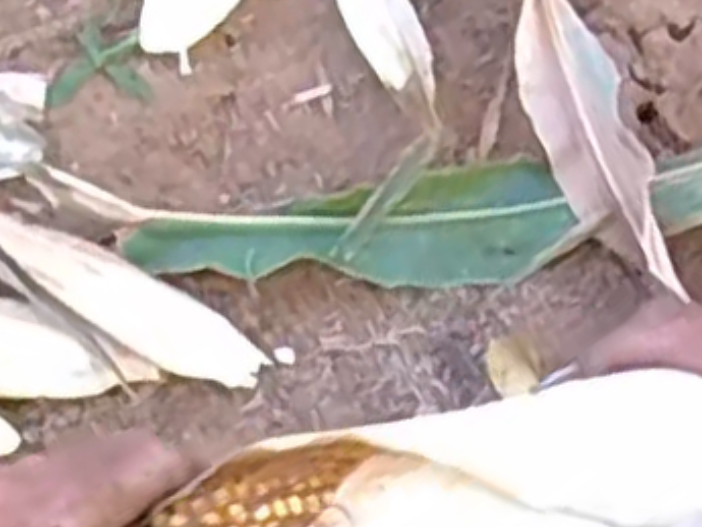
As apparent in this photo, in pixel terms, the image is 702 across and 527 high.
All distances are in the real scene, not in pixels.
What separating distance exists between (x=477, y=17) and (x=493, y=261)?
217 mm

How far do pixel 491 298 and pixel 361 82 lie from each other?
0.651 feet

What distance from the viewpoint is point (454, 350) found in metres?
0.922

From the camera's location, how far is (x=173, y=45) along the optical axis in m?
1.039

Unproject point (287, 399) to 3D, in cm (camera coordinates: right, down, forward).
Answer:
(-4.2, 9.3, 91.6)

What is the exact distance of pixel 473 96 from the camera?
99.7 centimetres

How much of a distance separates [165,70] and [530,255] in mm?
317

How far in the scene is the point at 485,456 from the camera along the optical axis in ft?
1.125

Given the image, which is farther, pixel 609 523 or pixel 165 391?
pixel 165 391

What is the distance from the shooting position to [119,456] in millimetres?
331

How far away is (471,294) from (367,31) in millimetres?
212

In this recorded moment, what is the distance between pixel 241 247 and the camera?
3.077 feet

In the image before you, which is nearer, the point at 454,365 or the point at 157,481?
the point at 157,481

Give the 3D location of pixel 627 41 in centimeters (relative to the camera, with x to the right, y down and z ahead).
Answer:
(21.0, -16.8, 101.4)

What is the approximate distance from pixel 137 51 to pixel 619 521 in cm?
76.1

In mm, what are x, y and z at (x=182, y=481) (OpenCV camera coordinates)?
(-43, 55, 342)

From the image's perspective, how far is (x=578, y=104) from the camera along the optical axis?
928 mm

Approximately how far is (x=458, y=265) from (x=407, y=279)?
3.7 cm

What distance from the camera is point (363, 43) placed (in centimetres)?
100.1

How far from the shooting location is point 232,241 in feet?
3.075

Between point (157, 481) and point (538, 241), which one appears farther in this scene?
point (538, 241)

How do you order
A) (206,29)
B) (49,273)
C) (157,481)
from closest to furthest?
(157,481) → (49,273) → (206,29)

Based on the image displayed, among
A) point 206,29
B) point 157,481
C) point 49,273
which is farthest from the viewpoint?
point 206,29
